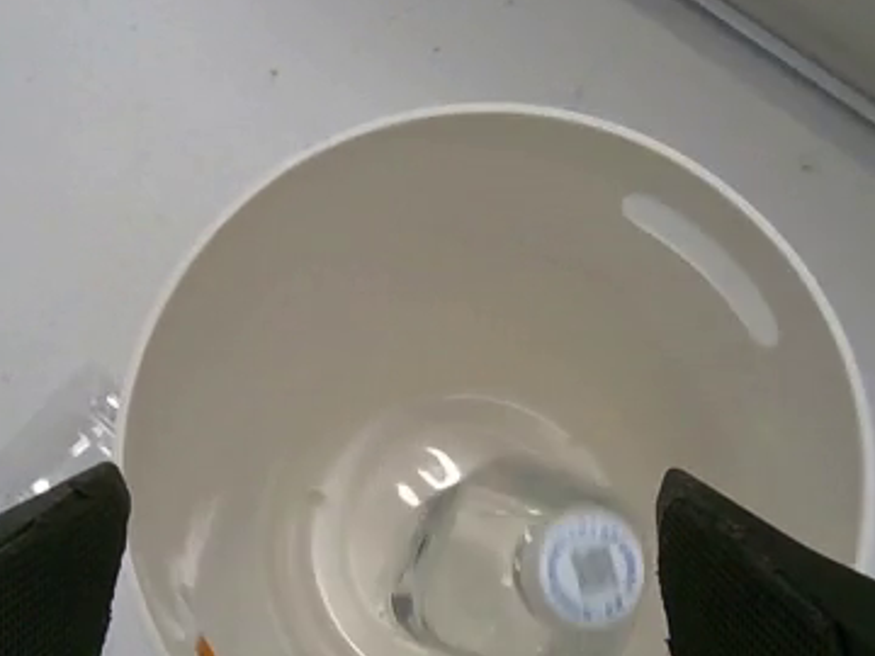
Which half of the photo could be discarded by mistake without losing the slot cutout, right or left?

left

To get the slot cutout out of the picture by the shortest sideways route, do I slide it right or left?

right

